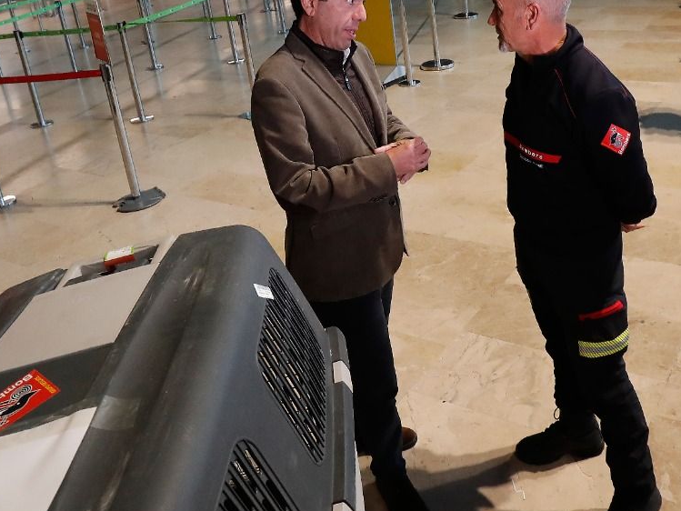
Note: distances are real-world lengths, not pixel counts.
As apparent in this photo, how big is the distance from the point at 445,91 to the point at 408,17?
4968mm

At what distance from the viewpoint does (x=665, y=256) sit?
447 centimetres

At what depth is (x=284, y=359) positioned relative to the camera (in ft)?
4.28

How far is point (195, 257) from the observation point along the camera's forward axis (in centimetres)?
141

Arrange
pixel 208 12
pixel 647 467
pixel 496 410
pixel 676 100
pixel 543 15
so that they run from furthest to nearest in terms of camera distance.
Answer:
pixel 208 12 > pixel 676 100 > pixel 496 410 > pixel 647 467 > pixel 543 15

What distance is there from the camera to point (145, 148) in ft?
24.3

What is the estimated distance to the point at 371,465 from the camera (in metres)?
2.98

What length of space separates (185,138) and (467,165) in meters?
3.07

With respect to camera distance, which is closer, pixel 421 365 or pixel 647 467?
pixel 647 467

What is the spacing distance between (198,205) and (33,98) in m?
3.75

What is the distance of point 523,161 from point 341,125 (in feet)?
2.01

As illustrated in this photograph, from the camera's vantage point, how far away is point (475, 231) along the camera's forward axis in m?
4.99

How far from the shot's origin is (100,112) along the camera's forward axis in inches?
353

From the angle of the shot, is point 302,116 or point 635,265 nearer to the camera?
point 302,116

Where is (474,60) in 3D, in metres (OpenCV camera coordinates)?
(1.67, -2.46, 9.33)

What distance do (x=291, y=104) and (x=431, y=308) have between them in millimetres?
2117

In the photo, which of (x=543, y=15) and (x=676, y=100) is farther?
(x=676, y=100)

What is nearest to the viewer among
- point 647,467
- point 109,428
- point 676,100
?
point 109,428

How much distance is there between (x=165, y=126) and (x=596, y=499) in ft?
20.7

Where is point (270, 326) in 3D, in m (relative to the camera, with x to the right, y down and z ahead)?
(-0.12, 0.12, 1.32)

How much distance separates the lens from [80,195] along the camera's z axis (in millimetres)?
6423

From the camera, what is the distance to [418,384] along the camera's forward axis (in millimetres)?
3617

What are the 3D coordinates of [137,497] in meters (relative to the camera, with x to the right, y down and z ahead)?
(-0.23, 0.28, 0.87)
